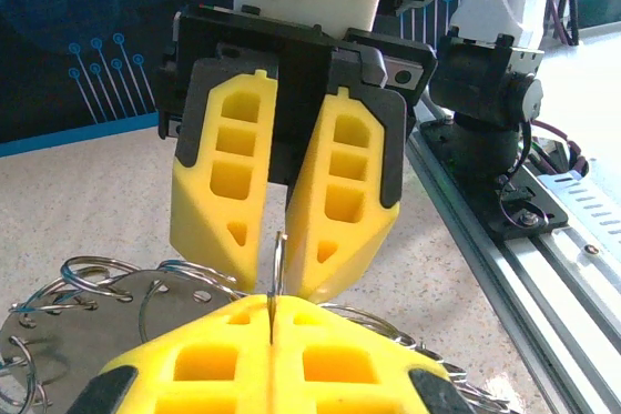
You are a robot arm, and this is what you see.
lateral and vertical TCP move to the metal plate located at (74, 342): Left by 6.6cm, then down by 4.5cm
the metal plate located at (74, 342) range from camera: 14.3cm
